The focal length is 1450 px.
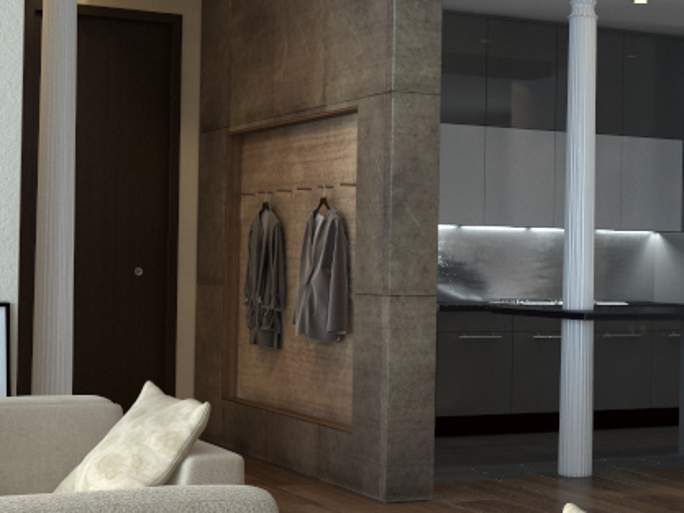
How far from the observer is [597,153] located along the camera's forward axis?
35.6 feet

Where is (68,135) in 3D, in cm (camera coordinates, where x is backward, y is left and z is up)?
(-694, 128, 57)

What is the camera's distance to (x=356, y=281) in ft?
24.6

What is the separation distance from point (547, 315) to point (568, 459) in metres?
0.84

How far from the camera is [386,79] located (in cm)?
723

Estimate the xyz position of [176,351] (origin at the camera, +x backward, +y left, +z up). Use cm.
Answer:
(-976, 109, -63)

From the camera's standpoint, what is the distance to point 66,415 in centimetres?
493

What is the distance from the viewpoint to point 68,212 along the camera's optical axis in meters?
6.94

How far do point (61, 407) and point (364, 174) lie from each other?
9.33 feet

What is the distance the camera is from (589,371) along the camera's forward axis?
814cm

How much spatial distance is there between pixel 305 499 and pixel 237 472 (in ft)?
9.34

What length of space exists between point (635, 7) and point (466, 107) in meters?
1.39

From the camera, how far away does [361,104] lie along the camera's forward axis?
7485 millimetres

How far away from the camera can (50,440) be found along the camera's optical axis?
15.9ft

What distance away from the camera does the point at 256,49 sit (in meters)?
8.87

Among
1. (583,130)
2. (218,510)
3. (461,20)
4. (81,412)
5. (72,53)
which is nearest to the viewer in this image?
(218,510)

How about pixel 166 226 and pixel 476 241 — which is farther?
pixel 476 241

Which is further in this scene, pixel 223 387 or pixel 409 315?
pixel 223 387

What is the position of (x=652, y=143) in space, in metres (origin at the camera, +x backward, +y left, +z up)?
(-11.06, -2.39, 0.87)

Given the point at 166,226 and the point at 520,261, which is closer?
the point at 166,226

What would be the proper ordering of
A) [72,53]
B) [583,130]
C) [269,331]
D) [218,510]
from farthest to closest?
[269,331], [583,130], [72,53], [218,510]

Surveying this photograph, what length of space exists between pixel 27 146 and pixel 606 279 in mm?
4591

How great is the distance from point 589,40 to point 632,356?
3.15 metres
